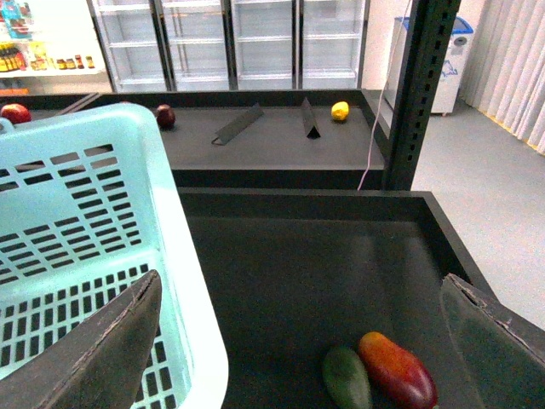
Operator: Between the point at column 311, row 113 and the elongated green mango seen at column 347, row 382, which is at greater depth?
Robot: the point at column 311, row 113
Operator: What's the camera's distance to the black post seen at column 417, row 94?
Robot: 68.0 cm
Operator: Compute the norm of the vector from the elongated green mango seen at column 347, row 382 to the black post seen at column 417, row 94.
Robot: 55.2 cm
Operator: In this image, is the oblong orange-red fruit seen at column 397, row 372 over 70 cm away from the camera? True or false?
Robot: false
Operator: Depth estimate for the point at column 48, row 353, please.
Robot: 6.6 cm
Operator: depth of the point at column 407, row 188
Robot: 81.7 cm
